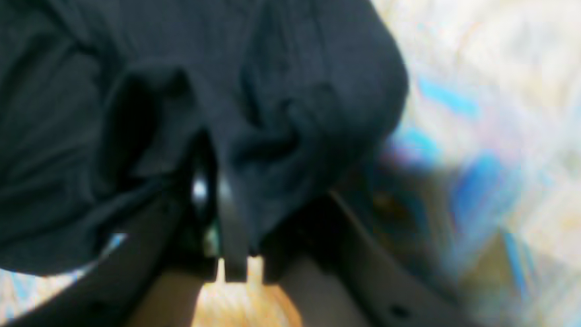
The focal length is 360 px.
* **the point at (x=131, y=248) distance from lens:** 6.9 centimetres.
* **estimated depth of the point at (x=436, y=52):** 11.7 centimetres.
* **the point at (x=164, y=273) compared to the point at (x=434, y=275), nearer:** The point at (x=164, y=273).
